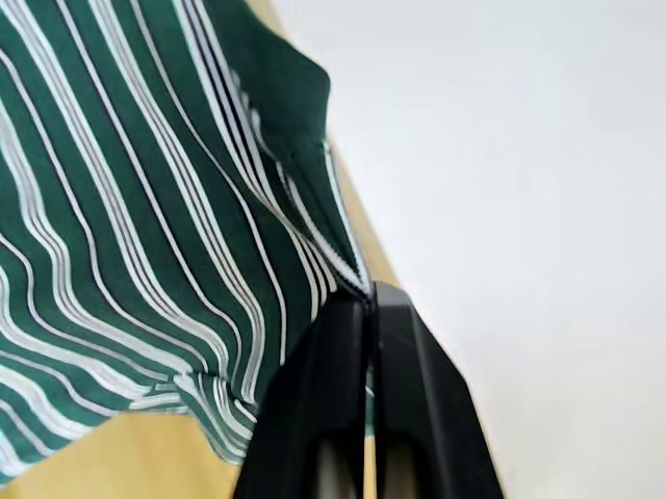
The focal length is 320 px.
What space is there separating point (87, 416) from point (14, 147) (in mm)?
183

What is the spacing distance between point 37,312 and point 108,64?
5.46 inches

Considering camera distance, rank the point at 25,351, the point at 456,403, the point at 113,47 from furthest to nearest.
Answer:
the point at 25,351
the point at 113,47
the point at 456,403

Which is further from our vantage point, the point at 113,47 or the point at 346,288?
the point at 113,47

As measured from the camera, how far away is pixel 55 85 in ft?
0.461

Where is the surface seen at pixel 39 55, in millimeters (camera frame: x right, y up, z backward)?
(-133, 94, -136)

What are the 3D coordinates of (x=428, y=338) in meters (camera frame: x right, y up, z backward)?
(0.020, -0.016, -0.070)

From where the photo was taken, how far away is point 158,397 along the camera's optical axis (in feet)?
0.714

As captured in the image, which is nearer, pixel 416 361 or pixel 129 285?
pixel 416 361

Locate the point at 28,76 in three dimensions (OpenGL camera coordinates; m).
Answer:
(-0.140, 0.086, -0.138)

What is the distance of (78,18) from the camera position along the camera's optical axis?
13.2cm

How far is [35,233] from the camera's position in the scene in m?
0.160

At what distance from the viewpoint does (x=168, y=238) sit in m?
0.149

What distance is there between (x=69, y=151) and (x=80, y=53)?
43 millimetres

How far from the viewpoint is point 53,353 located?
196mm

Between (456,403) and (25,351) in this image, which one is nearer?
(456,403)

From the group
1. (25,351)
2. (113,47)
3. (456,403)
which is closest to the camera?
(456,403)

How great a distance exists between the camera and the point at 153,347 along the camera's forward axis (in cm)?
19.2

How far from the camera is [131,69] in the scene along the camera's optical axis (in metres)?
0.134

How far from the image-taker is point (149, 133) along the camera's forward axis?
0.459 ft

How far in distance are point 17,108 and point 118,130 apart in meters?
0.049

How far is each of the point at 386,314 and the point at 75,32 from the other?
17.9 cm

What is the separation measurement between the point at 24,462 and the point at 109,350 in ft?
0.334
